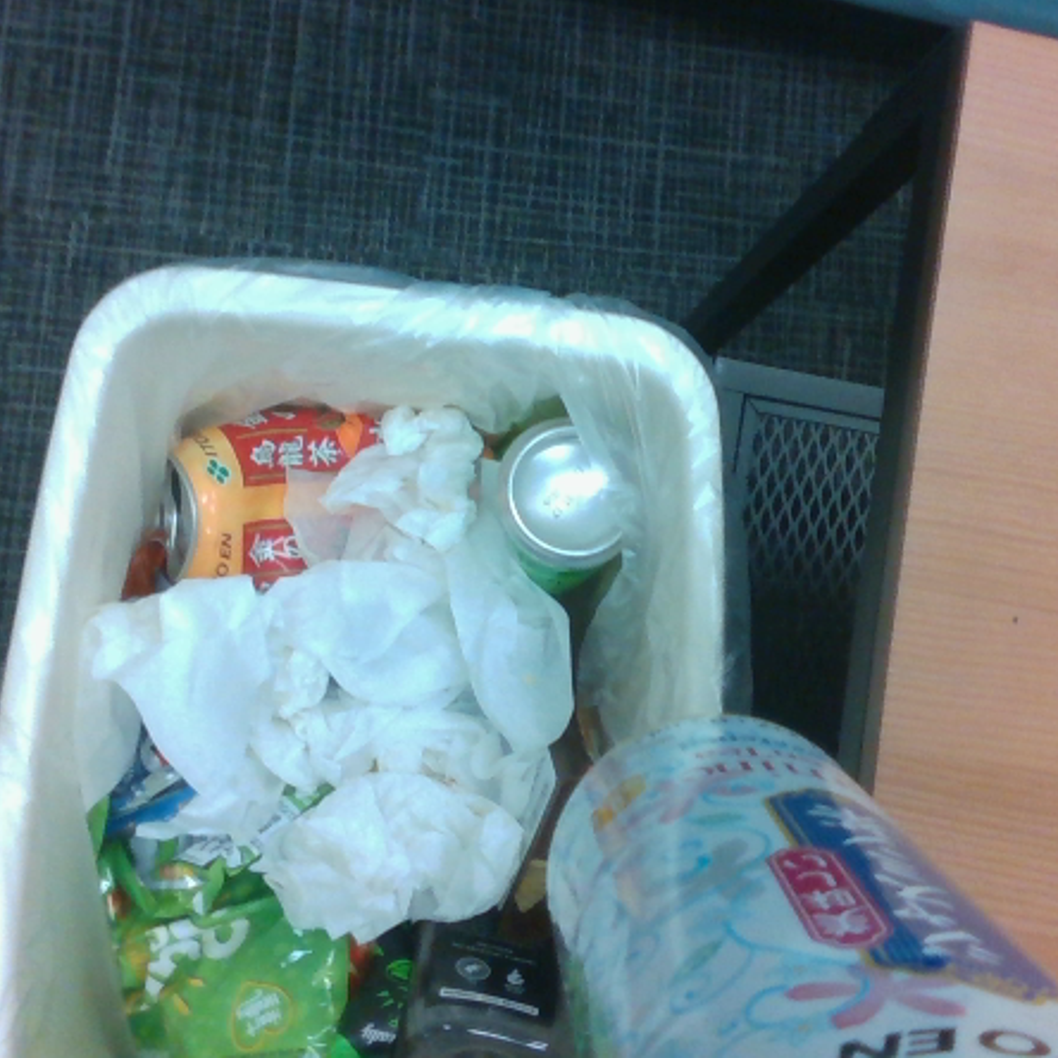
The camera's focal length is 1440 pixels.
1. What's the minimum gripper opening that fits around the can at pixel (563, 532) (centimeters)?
around 4.1 cm
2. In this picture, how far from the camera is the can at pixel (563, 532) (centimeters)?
around 55.0 cm
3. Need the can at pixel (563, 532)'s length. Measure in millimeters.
around 62 mm
